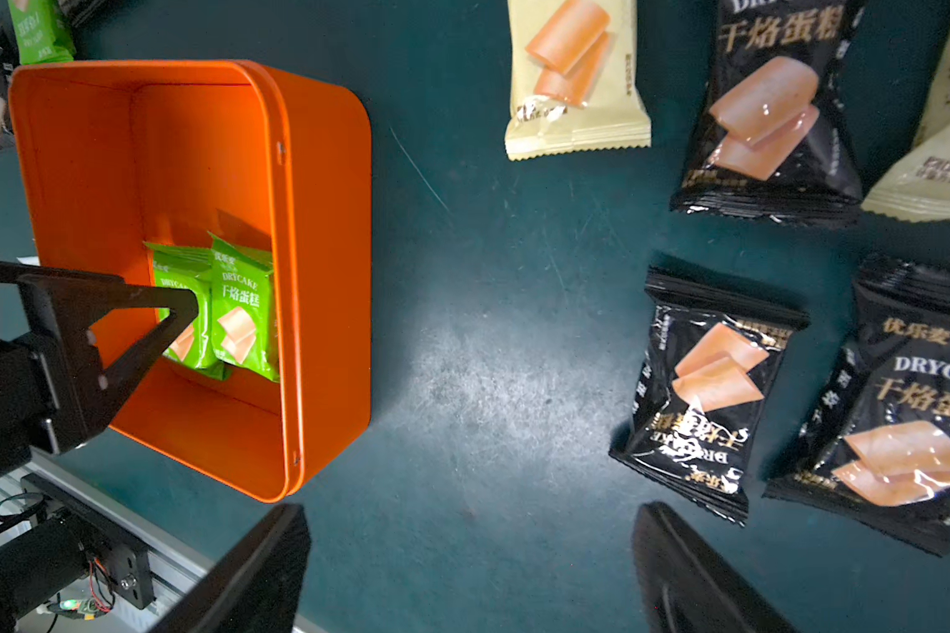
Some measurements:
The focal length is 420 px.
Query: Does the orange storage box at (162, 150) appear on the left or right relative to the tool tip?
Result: left
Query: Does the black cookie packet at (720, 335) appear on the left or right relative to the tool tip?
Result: right
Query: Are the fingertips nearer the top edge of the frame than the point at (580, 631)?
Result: yes
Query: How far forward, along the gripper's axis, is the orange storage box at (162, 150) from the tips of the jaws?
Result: 21.9 centimeters
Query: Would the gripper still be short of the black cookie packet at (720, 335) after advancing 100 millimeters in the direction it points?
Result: no
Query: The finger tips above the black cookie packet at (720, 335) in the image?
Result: no
